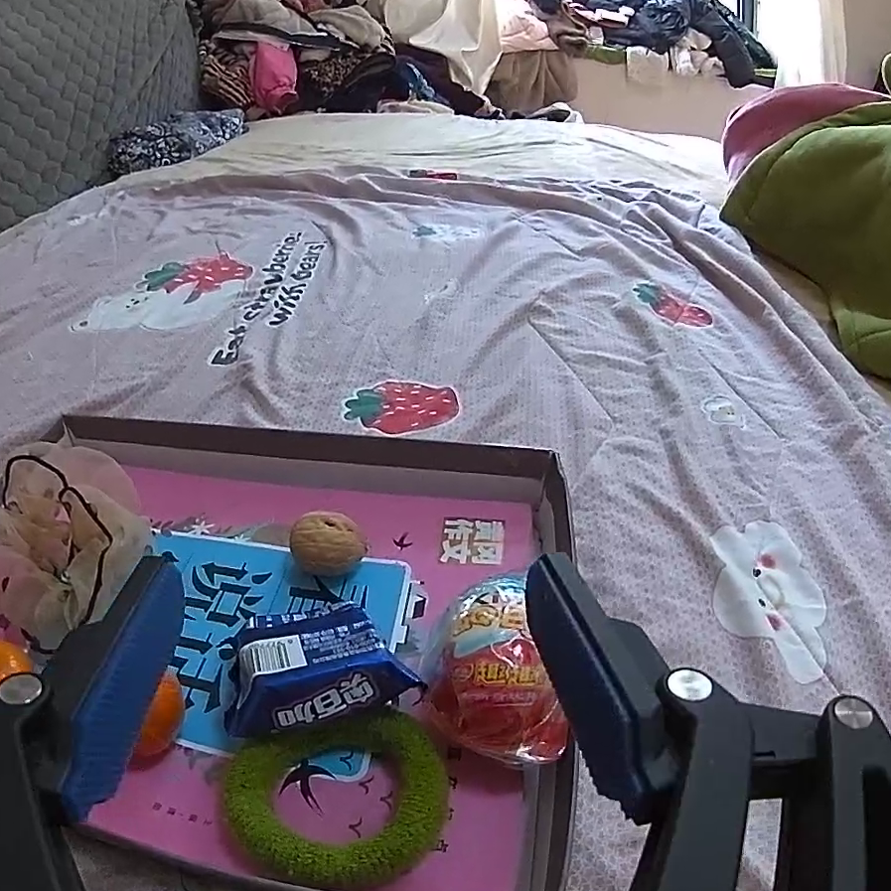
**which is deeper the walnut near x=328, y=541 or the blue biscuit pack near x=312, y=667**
The walnut

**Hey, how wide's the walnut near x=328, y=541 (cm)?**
3 centimetres

